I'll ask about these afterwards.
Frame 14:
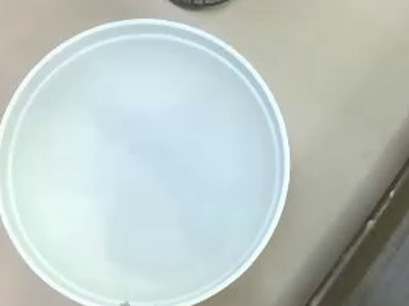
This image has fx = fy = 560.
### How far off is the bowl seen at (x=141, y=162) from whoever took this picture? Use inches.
around 10.0in

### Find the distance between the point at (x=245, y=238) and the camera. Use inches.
around 7.9in

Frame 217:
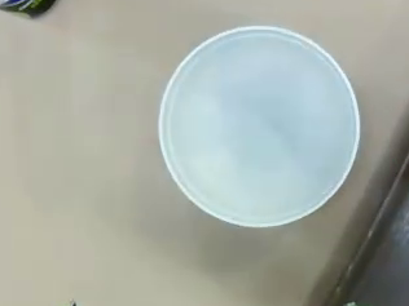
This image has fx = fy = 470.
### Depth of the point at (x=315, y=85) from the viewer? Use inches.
around 10.7in

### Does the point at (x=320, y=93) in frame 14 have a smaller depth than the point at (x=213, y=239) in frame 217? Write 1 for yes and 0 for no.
1

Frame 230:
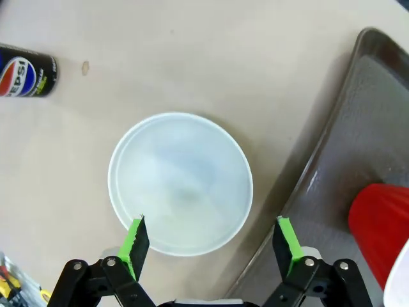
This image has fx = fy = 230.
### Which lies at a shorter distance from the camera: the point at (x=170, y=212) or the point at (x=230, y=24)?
the point at (x=230, y=24)

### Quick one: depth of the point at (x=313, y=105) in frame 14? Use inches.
around 10.2in

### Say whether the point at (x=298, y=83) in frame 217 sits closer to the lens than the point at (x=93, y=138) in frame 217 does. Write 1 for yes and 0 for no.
1

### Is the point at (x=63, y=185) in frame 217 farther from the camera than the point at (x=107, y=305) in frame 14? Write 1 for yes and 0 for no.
1

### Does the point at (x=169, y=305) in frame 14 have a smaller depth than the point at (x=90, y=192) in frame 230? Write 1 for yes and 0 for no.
1

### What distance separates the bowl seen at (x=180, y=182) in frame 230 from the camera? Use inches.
around 8.6in

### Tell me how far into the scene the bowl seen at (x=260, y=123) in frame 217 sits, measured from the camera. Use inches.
around 11.9in

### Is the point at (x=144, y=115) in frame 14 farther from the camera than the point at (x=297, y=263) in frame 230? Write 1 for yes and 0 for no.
1

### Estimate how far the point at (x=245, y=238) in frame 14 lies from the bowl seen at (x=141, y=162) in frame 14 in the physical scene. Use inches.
around 2.9in

